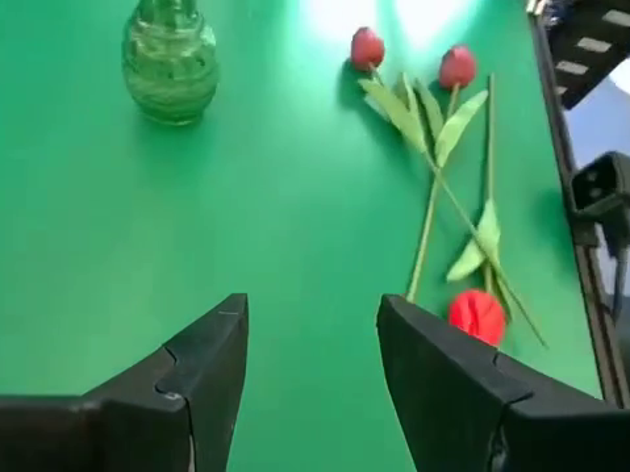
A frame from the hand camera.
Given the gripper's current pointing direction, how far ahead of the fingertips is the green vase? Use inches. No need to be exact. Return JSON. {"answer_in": 9}
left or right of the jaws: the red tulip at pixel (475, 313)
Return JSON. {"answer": "right"}
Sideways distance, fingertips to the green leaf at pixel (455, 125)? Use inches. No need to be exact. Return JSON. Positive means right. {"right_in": 7}
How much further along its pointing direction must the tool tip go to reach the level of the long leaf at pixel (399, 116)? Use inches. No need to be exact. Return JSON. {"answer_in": 12}
